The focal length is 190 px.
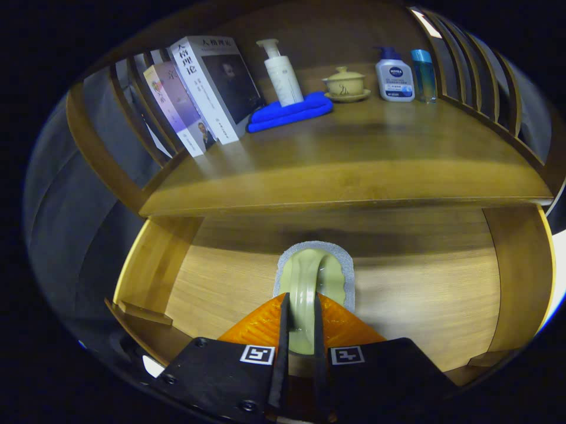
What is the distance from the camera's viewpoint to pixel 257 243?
0.913 feet

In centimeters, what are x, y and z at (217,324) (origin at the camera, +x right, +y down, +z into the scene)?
(-9.4, 17.1, 20.7)

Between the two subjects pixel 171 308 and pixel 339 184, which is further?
pixel 171 308

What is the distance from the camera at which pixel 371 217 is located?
0.24 m

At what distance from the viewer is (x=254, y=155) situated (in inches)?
8.68

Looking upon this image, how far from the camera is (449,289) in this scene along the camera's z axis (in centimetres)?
13.6

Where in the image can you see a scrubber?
[331, 264]

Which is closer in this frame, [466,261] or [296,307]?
[296,307]

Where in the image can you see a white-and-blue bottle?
(394, 76)

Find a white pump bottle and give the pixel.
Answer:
[283, 74]

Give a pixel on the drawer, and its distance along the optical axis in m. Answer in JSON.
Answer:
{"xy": [425, 294], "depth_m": 0.147}

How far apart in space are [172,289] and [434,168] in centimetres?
40.3

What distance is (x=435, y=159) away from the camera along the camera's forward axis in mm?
124

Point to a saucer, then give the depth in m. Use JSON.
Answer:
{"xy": [349, 98], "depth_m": 0.262}

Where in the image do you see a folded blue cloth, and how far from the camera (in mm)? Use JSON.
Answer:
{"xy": [290, 111], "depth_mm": 254}

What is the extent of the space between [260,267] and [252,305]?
6.2 cm

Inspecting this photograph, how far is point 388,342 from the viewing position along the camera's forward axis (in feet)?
0.18

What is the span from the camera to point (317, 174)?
0.514 feet

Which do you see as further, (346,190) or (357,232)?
(357,232)

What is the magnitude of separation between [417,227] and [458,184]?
121 mm

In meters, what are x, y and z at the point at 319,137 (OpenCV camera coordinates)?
(0.040, -0.099, 0.204)

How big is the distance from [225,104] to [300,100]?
0.426 feet

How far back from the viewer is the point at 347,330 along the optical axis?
0.08 metres
